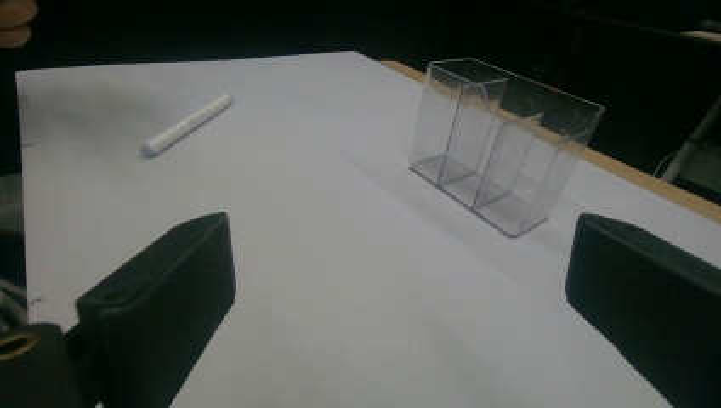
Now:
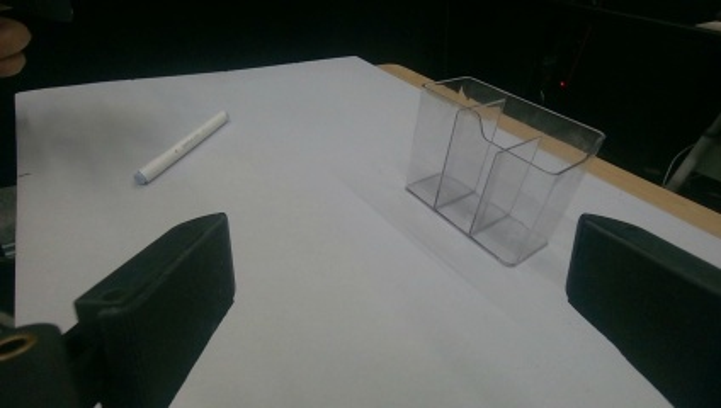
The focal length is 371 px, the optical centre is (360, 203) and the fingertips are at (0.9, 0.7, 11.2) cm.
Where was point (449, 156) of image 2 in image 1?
[451, 139]
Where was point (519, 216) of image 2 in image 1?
[519, 195]
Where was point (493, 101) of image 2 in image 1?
[497, 79]
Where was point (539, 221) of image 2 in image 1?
[539, 199]
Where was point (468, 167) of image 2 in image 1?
[469, 151]
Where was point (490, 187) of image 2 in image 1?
[491, 168]
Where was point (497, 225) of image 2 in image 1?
[499, 201]
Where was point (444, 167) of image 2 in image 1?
[447, 149]
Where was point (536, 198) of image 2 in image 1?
[535, 179]
